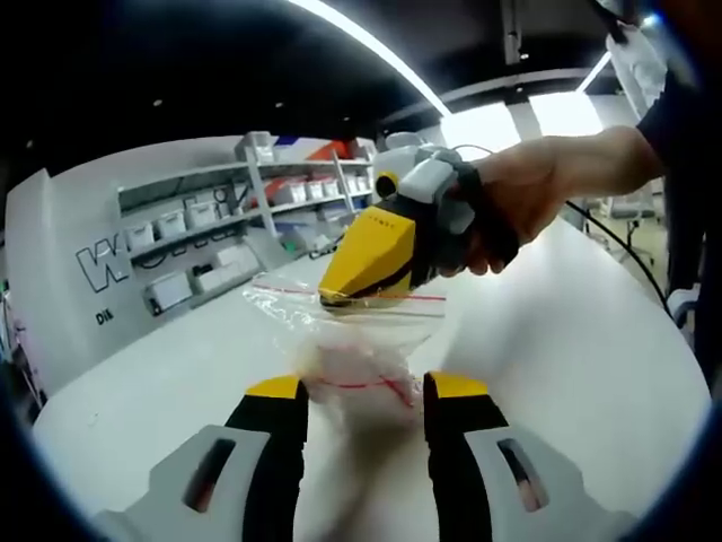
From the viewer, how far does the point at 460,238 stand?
121mm

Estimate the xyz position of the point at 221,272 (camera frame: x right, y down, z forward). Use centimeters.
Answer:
(-141.6, 0.8, 204.3)

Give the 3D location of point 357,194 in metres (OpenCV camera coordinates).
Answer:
(-0.148, -1.286, 3.851)

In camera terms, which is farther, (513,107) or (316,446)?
(513,107)

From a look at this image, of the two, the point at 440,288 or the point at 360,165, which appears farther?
the point at 360,165

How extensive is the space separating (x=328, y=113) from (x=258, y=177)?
2.087 meters

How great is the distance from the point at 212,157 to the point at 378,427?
3.277m

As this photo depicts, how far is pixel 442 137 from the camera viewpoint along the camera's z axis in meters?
4.648

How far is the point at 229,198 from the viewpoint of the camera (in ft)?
8.193

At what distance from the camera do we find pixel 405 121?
15.714ft

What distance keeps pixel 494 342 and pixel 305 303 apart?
0.155 metres

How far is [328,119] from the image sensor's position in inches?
138.52

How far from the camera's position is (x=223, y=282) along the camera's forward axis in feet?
6.734

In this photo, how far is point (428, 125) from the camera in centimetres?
476.0

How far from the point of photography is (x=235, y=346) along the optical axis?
0.325m

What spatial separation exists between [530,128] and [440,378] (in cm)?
600.7

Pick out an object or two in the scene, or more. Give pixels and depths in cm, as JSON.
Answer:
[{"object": "resealable bag", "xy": [354, 339], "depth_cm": 8.9}, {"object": "white worktop", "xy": [564, 339], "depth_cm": 13.0}]

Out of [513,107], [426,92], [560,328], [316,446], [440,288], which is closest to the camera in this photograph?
[316,446]
